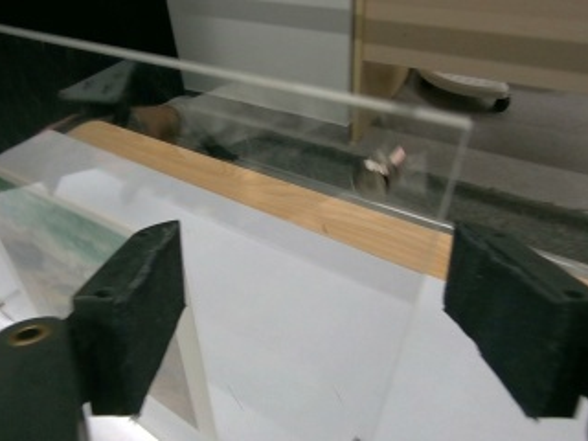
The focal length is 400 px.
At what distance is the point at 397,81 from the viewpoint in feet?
5.65

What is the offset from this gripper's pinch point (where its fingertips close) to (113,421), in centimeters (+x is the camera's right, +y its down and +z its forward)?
(-12.8, 13.0, 15.3)

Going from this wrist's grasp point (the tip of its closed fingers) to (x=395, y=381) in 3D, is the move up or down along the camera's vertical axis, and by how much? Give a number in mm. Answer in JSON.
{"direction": "down", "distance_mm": 103}

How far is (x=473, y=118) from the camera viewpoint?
1.58 metres

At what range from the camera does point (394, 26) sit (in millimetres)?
1201

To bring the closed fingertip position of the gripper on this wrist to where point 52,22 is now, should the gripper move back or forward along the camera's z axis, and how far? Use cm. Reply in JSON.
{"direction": "forward", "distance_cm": 89.8}

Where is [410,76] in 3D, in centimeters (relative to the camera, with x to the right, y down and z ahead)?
(53.3, -66.1, 184.2)

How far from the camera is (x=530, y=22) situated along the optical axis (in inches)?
40.87

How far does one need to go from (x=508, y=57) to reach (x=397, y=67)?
595mm

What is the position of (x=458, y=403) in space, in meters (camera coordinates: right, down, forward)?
(0.106, 0.118, 0.261)

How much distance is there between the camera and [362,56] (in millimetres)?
1311

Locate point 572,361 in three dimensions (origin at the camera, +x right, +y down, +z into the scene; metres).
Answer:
(0.048, 0.024, 0.070)

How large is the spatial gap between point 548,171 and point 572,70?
1.222 feet

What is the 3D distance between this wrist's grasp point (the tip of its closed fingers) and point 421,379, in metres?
0.21

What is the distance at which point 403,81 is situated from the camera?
70.87 inches

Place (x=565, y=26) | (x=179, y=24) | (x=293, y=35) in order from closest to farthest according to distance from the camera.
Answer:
1. (x=565, y=26)
2. (x=293, y=35)
3. (x=179, y=24)

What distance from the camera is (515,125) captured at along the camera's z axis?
1.52m

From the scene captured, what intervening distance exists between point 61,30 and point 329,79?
0.83m

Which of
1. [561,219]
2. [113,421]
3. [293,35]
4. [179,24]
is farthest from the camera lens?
[179,24]

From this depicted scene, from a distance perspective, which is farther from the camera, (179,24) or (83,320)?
(179,24)

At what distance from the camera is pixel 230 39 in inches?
57.93

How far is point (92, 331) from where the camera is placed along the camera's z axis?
65 mm

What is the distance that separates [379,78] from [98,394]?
5.190 feet

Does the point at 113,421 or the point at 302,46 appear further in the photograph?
the point at 302,46

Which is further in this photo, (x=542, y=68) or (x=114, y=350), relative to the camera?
(x=542, y=68)

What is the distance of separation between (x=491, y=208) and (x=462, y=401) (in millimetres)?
1108

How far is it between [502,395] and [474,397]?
0.02 meters
